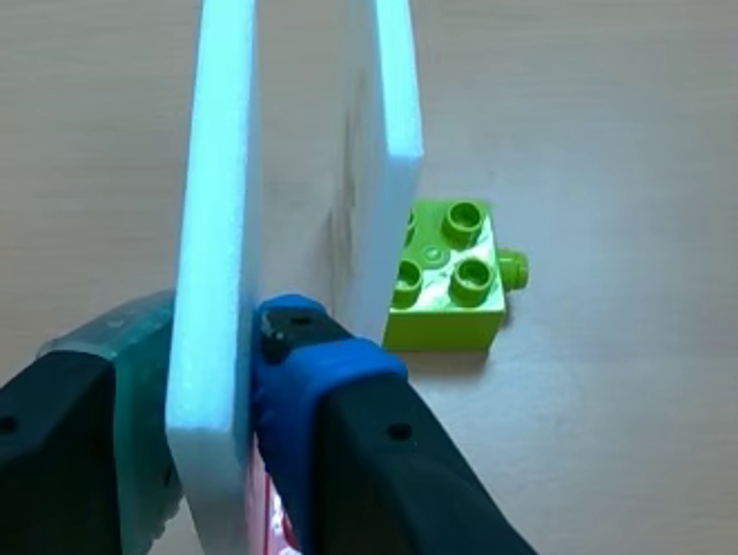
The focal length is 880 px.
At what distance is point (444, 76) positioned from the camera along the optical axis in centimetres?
27.4

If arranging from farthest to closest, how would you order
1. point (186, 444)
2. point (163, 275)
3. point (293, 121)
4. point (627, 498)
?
point (293, 121) → point (163, 275) → point (627, 498) → point (186, 444)

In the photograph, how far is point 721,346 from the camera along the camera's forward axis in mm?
231

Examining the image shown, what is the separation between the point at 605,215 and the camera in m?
0.250

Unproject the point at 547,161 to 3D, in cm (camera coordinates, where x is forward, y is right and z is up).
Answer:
(25.8, 5.1, 3.3)

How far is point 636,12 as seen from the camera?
11.54 inches

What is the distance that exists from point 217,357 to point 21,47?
218mm

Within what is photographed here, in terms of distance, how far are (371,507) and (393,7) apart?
9.2 cm

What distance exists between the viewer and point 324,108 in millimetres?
265

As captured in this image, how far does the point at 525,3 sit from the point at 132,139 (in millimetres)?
136

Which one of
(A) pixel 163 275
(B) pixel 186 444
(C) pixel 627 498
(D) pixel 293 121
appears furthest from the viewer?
(D) pixel 293 121

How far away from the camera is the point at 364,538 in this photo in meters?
0.083

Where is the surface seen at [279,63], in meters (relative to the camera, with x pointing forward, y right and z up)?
(0.274, -0.028, 0.067)

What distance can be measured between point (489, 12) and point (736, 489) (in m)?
0.165

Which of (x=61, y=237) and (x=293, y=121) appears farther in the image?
(x=293, y=121)

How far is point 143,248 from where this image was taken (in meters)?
0.237

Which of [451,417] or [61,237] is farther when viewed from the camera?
[61,237]

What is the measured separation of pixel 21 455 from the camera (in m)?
0.080

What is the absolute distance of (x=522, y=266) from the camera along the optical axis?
0.730ft

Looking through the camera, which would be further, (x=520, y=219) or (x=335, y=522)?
(x=520, y=219)

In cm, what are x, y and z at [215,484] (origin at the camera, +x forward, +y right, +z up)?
(9.8, -1.8, -2.4)

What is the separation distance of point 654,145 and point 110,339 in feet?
0.665

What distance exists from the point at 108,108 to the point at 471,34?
0.382ft
